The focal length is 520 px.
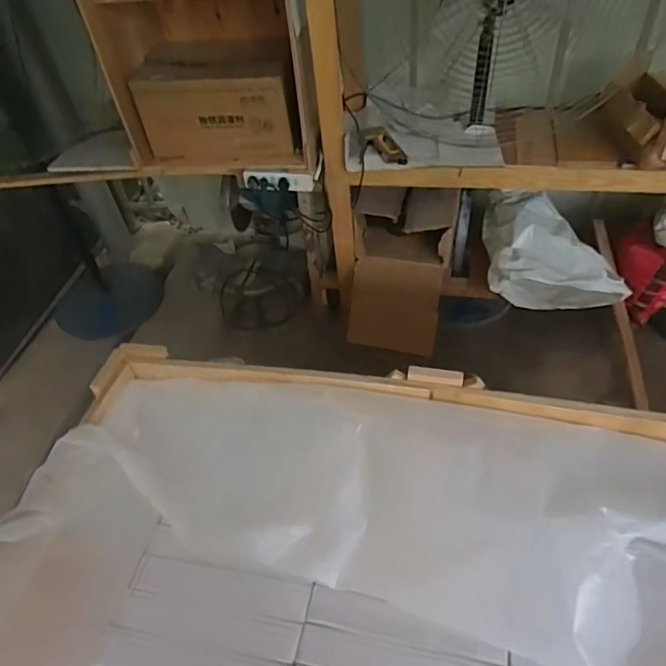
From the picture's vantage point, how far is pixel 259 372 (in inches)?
32.06

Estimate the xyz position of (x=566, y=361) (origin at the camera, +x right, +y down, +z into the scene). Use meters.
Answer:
(0.778, 0.094, 1.737)

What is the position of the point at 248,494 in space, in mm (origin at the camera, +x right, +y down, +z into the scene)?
(-132, 253, 818)

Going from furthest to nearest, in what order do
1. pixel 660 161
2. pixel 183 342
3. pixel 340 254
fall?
pixel 183 342
pixel 340 254
pixel 660 161

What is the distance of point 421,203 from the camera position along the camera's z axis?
160.7 centimetres

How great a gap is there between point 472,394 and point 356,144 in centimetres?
97.6

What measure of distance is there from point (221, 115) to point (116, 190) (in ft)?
3.514

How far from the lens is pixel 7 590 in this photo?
2.044 ft

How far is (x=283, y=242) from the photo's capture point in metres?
2.231

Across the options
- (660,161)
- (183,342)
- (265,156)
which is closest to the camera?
(660,161)

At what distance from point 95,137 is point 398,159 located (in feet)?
3.267

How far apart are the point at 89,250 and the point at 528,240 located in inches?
67.01

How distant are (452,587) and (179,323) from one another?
61.54 inches

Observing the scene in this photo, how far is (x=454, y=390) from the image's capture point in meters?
0.765

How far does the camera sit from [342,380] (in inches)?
31.70

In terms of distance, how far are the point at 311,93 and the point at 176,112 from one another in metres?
0.397

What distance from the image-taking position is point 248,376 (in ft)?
2.662

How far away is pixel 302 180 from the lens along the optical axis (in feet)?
4.865

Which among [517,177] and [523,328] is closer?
[517,177]

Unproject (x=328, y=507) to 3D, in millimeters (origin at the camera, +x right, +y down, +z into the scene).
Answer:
(-7, 267, 800)

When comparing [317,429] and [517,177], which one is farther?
[517,177]

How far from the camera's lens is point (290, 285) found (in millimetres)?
2030

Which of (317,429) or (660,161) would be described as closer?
(317,429)
